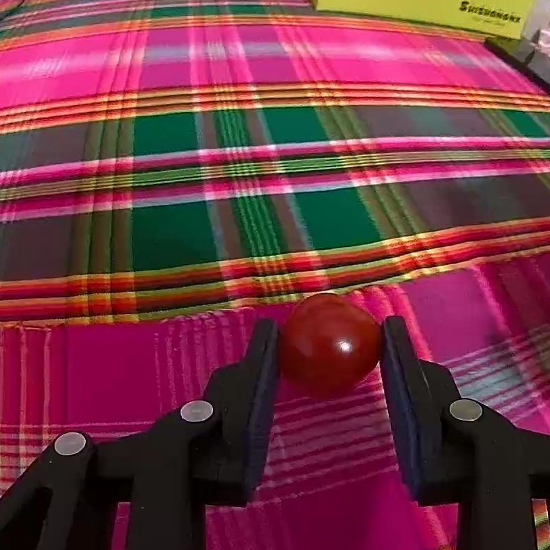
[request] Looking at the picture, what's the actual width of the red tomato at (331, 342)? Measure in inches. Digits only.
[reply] 1.0
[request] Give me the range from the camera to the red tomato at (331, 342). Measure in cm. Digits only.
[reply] 10.7
